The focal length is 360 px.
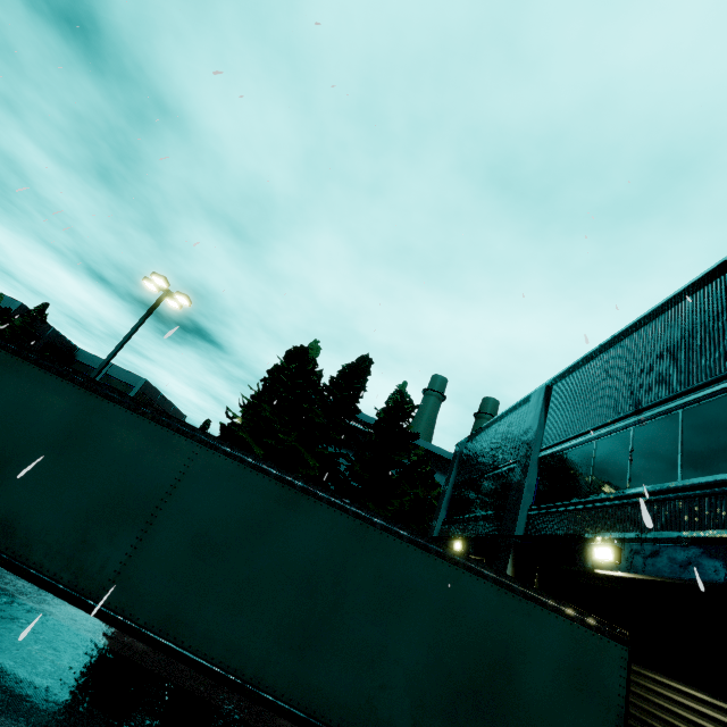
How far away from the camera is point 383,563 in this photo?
5246 mm

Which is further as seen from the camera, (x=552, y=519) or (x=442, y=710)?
(x=552, y=519)

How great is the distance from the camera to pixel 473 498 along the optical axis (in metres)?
15.1

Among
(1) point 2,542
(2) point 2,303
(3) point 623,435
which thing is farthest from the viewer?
(2) point 2,303

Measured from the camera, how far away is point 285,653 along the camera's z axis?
468 centimetres

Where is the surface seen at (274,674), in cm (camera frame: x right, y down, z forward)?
(-112, 392, 459)

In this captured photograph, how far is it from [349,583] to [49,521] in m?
4.24

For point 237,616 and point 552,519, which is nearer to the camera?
point 237,616

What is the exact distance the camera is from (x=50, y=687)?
485 centimetres

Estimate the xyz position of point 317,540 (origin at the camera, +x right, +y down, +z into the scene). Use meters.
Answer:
(-0.67, 2.57, 5.29)

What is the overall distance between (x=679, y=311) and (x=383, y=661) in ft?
28.3

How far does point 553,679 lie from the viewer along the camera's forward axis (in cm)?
487

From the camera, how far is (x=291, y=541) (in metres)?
5.25

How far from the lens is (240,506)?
5375 millimetres

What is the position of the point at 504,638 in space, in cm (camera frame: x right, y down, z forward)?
(195, 380, 501)

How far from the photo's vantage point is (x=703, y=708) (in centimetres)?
460

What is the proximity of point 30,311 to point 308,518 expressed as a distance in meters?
62.8

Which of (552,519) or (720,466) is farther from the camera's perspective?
(552,519)

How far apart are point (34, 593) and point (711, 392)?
12859 millimetres

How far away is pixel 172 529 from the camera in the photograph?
5145mm

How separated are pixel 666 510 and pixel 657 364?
317 cm

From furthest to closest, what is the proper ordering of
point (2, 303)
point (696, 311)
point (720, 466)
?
point (2, 303) → point (696, 311) → point (720, 466)

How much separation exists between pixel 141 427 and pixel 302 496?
9.07ft
